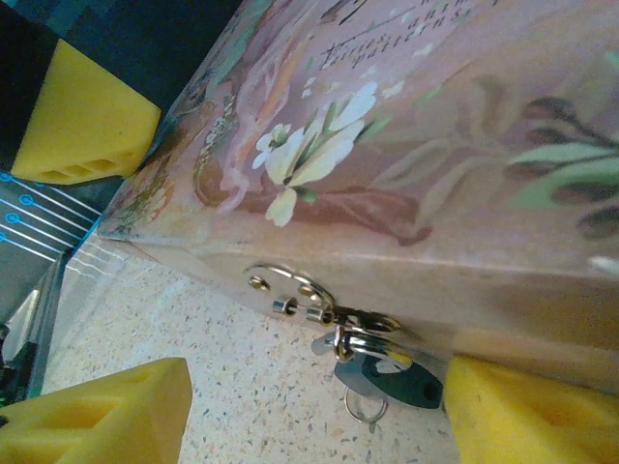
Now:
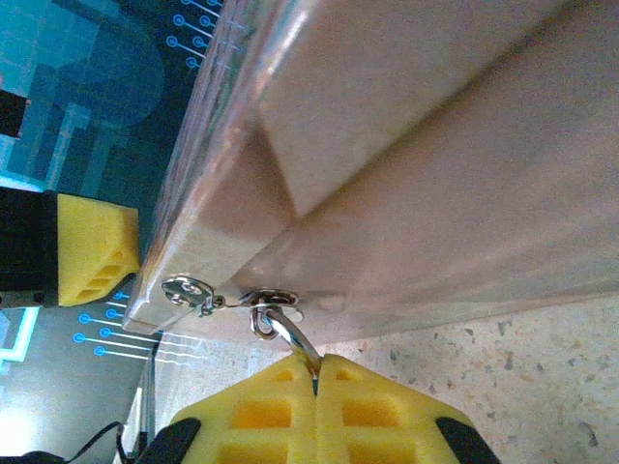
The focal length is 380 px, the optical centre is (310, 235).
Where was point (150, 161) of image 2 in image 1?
[127, 46]
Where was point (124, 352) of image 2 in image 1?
[29, 246]
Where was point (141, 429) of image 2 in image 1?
[29, 340]
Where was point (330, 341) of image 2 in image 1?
hidden
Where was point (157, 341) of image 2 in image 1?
[72, 247]
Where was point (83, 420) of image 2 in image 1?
out of view
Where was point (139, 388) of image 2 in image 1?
[36, 290]
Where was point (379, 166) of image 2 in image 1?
moved
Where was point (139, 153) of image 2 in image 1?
[118, 31]
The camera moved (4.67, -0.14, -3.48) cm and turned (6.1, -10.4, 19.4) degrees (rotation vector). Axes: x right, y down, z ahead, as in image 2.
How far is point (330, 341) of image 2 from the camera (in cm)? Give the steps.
In image 1: hidden, so can't triangulate
Depth by eye ≈ 15.9 cm
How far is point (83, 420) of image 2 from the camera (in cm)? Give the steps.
In image 1: out of view, so can't triangulate
Depth by eye ≈ 69.2 cm
